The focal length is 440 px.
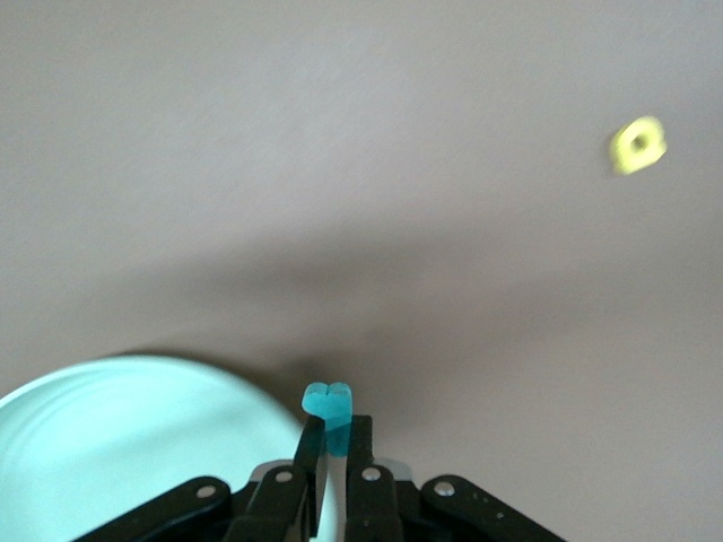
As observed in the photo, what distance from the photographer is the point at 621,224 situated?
260 millimetres

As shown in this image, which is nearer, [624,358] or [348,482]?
[348,482]

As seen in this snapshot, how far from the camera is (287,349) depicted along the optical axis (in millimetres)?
247

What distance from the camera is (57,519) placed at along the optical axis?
9.52 inches

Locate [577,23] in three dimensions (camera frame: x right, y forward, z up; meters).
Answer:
(0.116, 0.235, 0.137)

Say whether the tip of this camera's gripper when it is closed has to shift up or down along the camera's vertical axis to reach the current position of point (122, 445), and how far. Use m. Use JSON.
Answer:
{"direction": "down", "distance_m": 0.031}

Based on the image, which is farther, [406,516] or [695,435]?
[695,435]

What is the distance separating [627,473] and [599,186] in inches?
7.61

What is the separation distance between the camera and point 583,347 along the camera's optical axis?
27.1 centimetres

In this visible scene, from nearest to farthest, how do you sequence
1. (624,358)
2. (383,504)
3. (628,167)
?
(383,504)
(628,167)
(624,358)

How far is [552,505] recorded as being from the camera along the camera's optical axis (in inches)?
11.36

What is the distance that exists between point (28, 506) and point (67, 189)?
17.4 cm

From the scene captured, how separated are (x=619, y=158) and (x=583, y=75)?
2.02 inches

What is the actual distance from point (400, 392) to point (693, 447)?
0.210 metres

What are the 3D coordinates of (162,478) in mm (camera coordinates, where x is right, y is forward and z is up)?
(-115, 246, -115)

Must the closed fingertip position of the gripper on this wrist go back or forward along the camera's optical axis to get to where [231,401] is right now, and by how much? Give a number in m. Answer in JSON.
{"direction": "forward", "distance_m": 0.073}

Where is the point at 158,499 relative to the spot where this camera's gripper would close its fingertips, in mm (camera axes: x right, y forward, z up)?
(-40, -58, 8)

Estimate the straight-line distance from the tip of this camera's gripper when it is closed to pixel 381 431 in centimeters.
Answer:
10.6

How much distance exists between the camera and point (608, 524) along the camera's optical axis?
0.974 ft

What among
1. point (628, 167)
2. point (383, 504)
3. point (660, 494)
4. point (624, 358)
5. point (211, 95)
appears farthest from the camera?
point (660, 494)

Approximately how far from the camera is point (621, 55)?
242mm

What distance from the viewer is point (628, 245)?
263 mm

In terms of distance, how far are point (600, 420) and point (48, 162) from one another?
351mm

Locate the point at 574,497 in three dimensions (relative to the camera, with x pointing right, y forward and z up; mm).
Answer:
(140, 290, -148)

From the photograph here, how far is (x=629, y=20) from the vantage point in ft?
0.784

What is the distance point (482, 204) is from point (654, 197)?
0.354 ft
